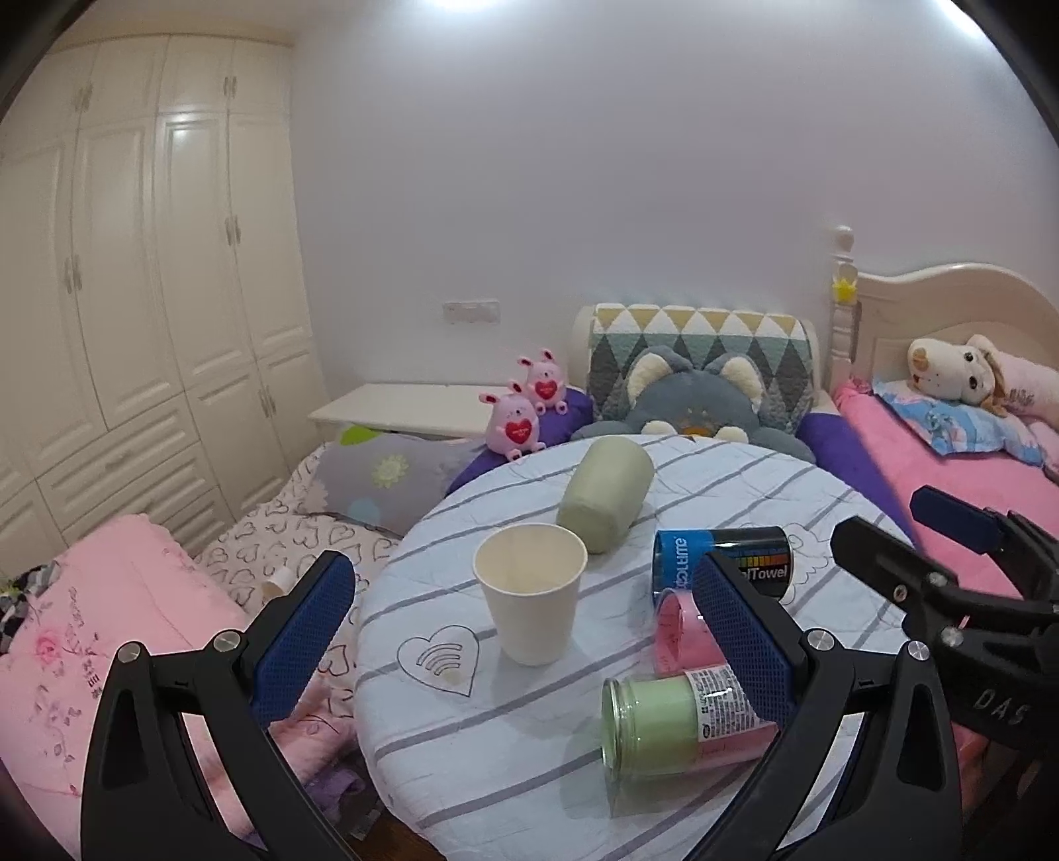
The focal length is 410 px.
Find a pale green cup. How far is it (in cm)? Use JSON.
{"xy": [605, 492], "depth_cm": 35.5}
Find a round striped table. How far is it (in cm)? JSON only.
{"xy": [462, 760], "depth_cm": 19.1}
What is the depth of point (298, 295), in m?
1.73
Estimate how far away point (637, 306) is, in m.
1.17
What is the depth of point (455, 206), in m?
1.32
